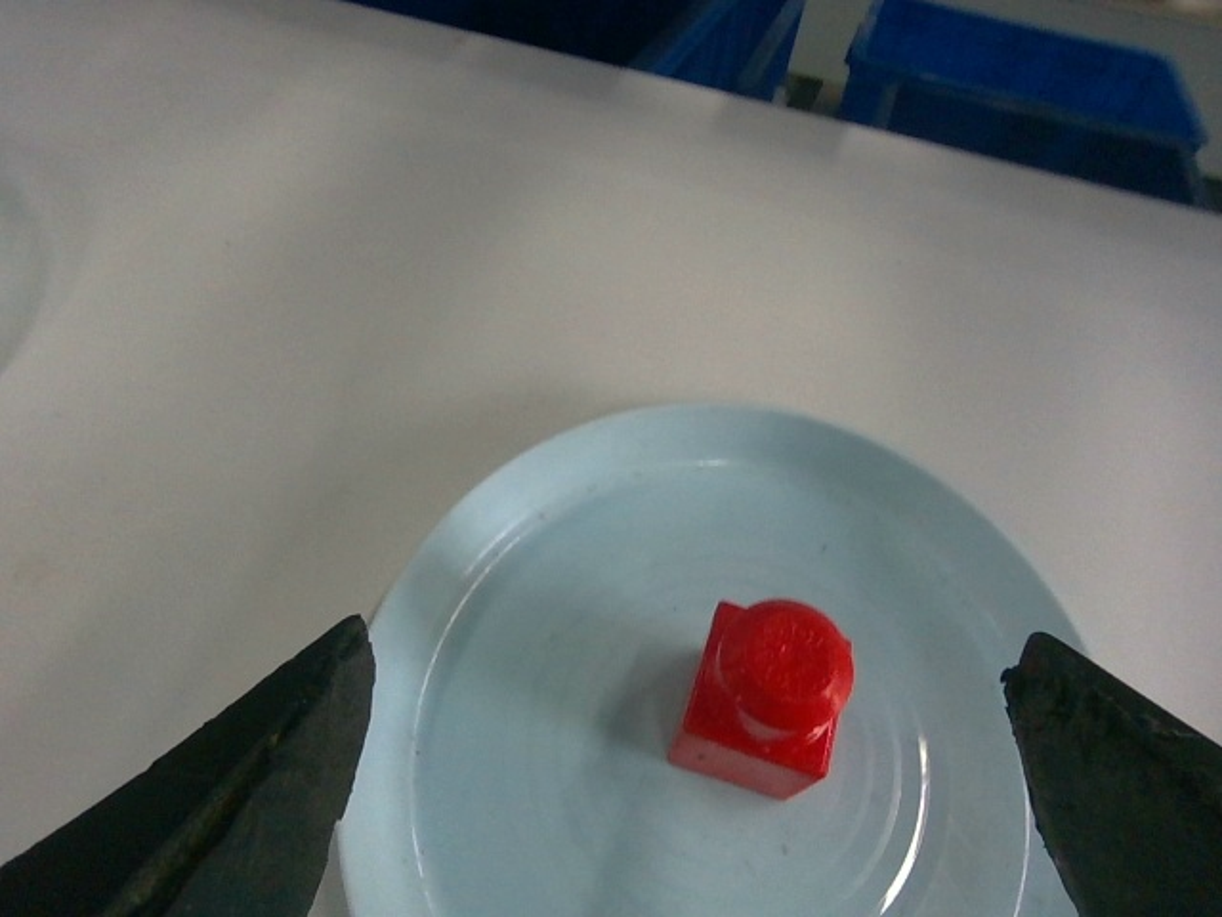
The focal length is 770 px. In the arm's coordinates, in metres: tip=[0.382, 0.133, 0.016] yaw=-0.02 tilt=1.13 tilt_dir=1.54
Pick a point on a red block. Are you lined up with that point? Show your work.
Red block: pixel (768, 692)
Going straight down, the gripper lands at: (651, 808)
Gap right in the image ~ 0.021 m
Gap up in the image ~ 0.011 m
Image right, in the arm's axes = (cos(yaw), sin(yaw)) = (cos(-0.02), sin(-0.02)) = (1.000, -0.020)
Image up, in the arm's axes = (-sin(yaw), cos(yaw)) = (0.020, 1.000)
Move = gap right * image right + gap up * image up = 0.021 * (1.000, -0.020) + 0.011 * (0.020, 1.000) = (0.021, 0.011) m
New position = tip + move = (0.382, 0.133) + (0.021, 0.011) = (0.403, 0.144) m
Length of the move = sqrt(0.021**2 + 0.011**2) = 0.024 m
Lined up (within 0.02 m)? 0.024 >= 0.02, so no
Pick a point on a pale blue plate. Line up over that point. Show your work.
Pale blue plate: pixel (554, 631)
Going straight down, the gripper lands at: (651, 808)
Gap right in the image ~ -0.027 m
Gap up in the image ~ 0.044 m
Image right, in the arm's axes = (cos(yaw), sin(yaw)) = (cos(-0.02), sin(-0.02)) = (1.000, -0.020)
Image up, in the arm's axes = (-sin(yaw), cos(yaw)) = (0.020, 1.000)
Move = gap right * image right + gap up * image up = -0.027 * (1.000, -0.020) + 0.044 * (0.020, 1.000) = (-0.026, 0.045) m
New position = tip + move = (0.382, 0.133) + (-0.026, 0.045) = (0.356, 0.178) m
Length of the move = sqrt((-0.026)**2 + 0.045**2) = 0.052 m
Lined up to begin with (within 0.02 m)? 0.052 >= 0.02, so no
